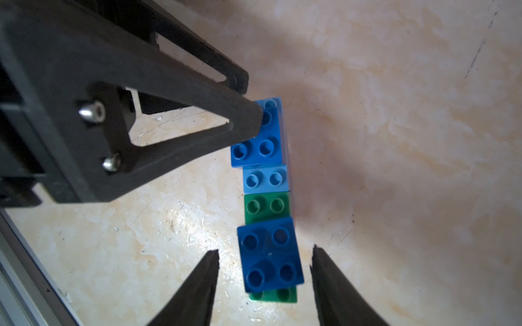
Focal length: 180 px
Input: Q: fingertip offset to the green brick seen at (x=267, y=206) in gripper frame? Use centimeters.
Output: 0.2 cm to the right, 1.5 cm up and 2.5 cm forward
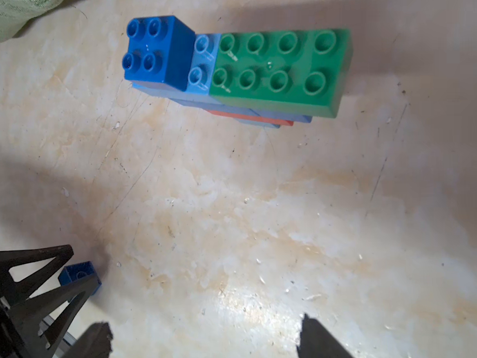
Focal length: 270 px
Input: Q: fingertip offset to the light blue brick seen at (x=202, y=61) in gripper frame? Use centimeters.
Output: 0.1 cm to the left, 7.8 cm up and 10.3 cm forward
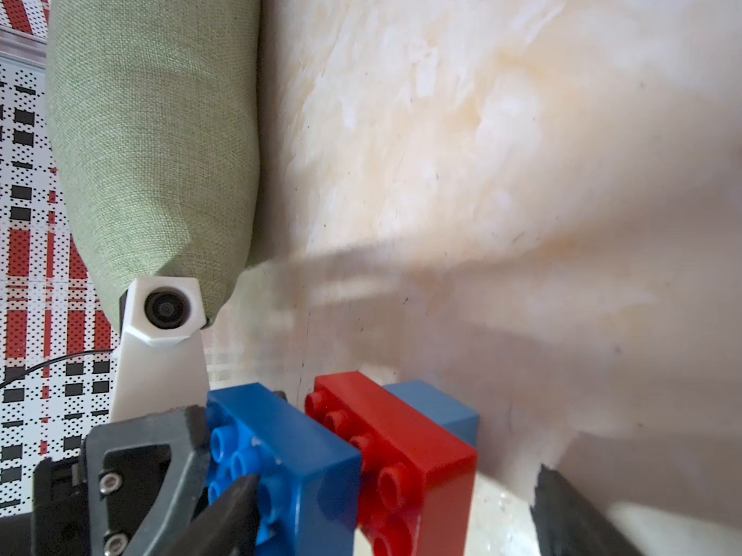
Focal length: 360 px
Input: Q: fingertip offset to the dark blue studded plastic brick seen at (x=286, y=471) in gripper frame? Use centimeters.
Output: 2.5 cm to the left, 1.8 cm up and 0.6 cm back
